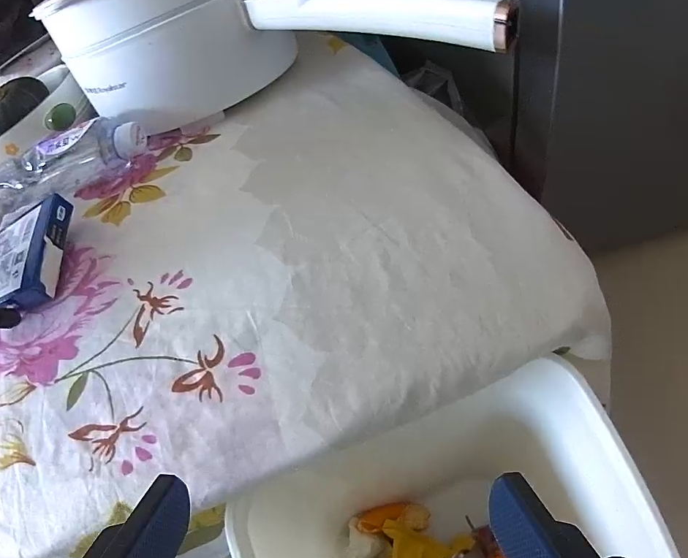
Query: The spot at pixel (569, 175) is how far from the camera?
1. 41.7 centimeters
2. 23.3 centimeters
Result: 1.
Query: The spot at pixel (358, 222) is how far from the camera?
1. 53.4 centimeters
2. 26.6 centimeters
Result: 2.
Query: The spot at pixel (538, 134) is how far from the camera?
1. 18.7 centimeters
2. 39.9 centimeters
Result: 2.
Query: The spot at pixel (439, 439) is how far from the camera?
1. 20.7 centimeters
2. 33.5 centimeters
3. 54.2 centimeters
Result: 2.
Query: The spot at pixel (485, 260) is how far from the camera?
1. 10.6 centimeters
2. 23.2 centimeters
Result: 2.
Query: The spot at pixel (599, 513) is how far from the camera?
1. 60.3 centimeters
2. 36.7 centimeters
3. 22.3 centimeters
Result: 3.
